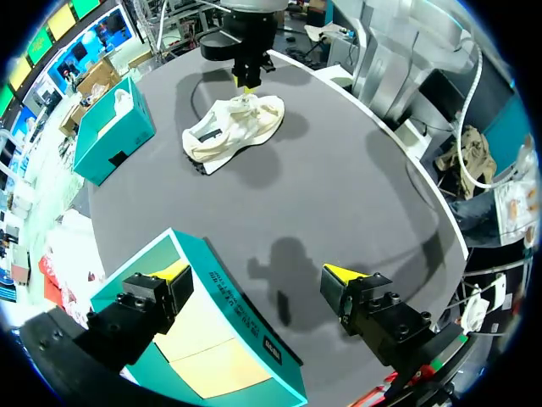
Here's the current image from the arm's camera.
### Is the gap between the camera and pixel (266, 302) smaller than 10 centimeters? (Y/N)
N

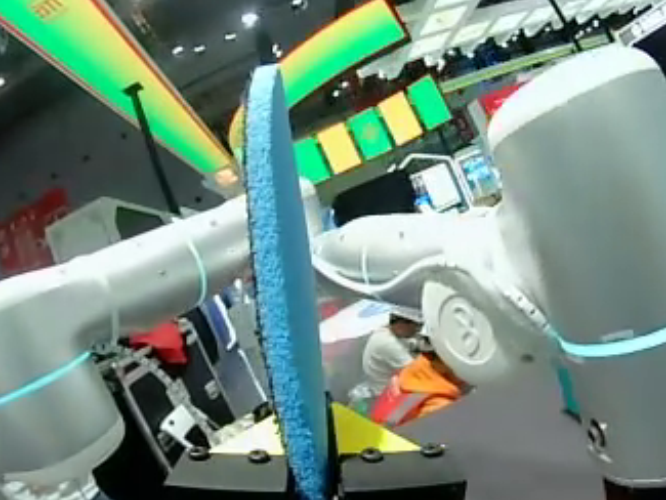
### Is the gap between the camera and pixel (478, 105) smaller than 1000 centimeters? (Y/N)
Y

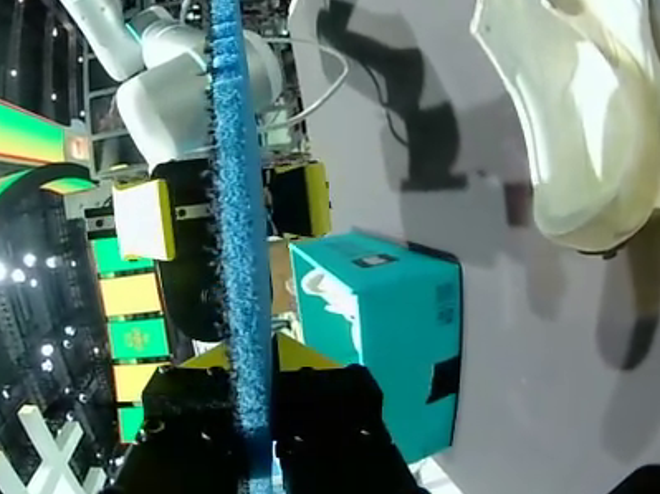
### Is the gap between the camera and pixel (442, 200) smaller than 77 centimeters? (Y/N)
Y

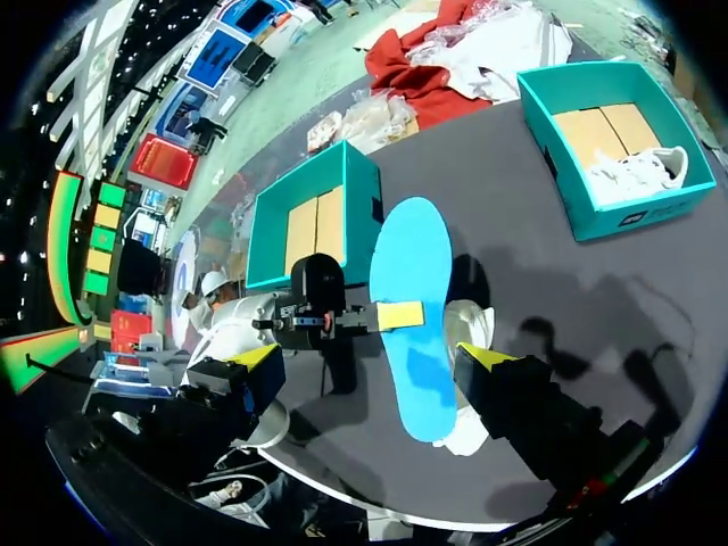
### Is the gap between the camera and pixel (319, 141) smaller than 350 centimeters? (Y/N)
Y

